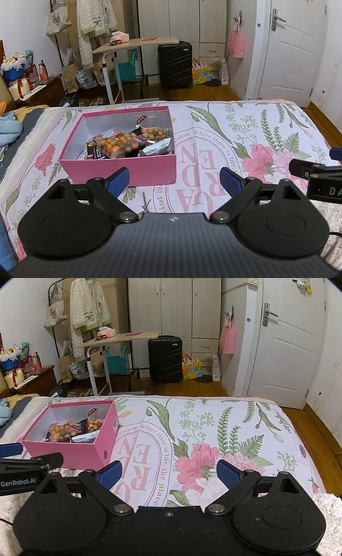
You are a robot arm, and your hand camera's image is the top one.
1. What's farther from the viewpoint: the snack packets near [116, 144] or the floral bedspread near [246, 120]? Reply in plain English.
The floral bedspread.
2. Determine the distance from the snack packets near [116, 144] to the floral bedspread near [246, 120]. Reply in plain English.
approx 478 millimeters
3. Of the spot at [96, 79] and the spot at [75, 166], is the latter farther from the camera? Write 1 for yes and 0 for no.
0
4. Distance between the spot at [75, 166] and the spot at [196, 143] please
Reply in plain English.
approx 354 millimeters
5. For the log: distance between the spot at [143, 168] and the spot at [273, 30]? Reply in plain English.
Close to 1545 millimeters.
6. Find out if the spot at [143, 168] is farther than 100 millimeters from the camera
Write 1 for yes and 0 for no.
1
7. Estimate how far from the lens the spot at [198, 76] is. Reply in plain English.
I'd say 1832 millimeters.
